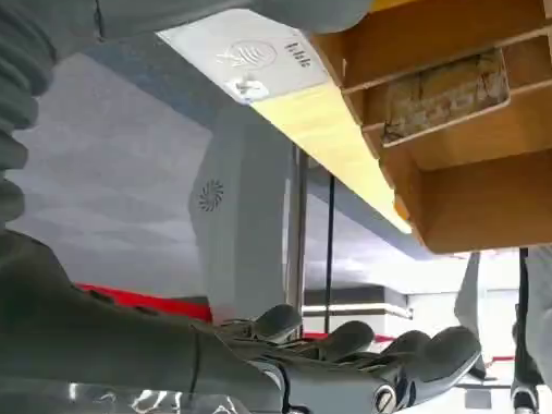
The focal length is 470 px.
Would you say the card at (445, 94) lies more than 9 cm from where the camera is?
yep
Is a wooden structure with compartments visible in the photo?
Yes, a wooden structure with compartments is visible.
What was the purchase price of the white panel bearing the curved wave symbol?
The price of the white panel cannot be determined from the photo.
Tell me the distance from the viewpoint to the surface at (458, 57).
about 19.8 cm
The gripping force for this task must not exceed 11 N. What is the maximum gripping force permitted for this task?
11 N
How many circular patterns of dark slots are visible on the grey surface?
One
